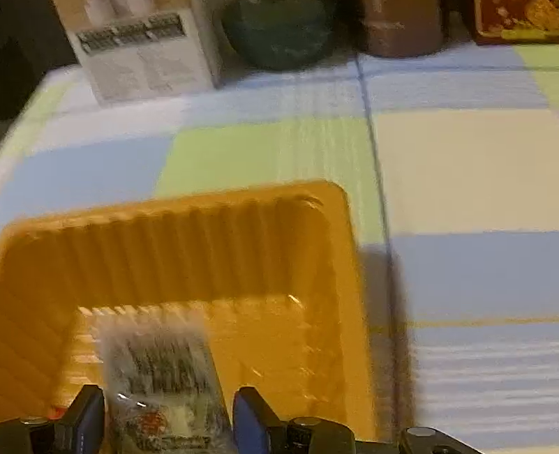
The camera is separated from the surface at (285, 443) by 9.7 cm.
The surface at (115, 368) has a depth from the camera of 13.4 cm.
For the surface at (205, 266) versus the surface at (348, 360), the deeper object is the surface at (205, 266).
The surface at (458, 57) and the surface at (298, 252) sit about 31.7 cm from each other.
In camera coordinates, the surface at (298, 252) has a depth of 29.7 cm.
Going straight from the surface at (348, 360) to the surface at (115, 368) covers 10.5 cm.
The real-world distance between the surface at (205, 266) and the surface at (285, 443) is approximately 21.4 cm.
Seen from the camera, the surface at (146, 10) lies at a depth of 44.7 cm.
